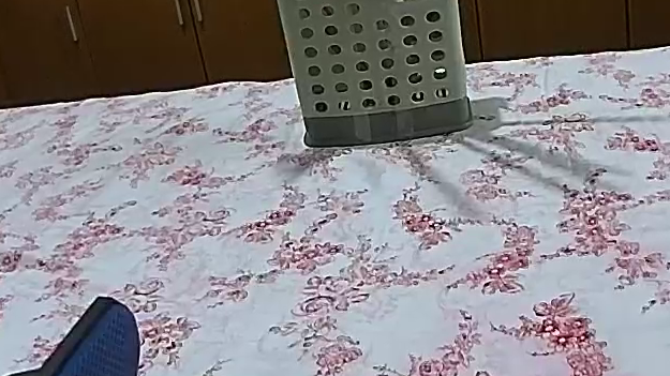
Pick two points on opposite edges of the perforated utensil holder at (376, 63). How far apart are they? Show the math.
Actual size ≈ 12.6 cm
Edge pixels: (288, 54), (460, 25)
Apparent size = √((460 - 288)² + (54 - 25)²) = 174 px
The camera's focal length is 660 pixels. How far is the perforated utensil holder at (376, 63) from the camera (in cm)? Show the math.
Depth = focal length × actual size / apparent size = 660 × 12.6 / 174 = 47.8 cm
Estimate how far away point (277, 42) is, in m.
1.727
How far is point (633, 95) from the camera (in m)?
0.515
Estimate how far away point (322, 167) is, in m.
0.467
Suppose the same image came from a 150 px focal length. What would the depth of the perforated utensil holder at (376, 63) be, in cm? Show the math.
Depth = focal length × actual size / apparent size = 150 × 12.6 / 174 = 10.9 cm
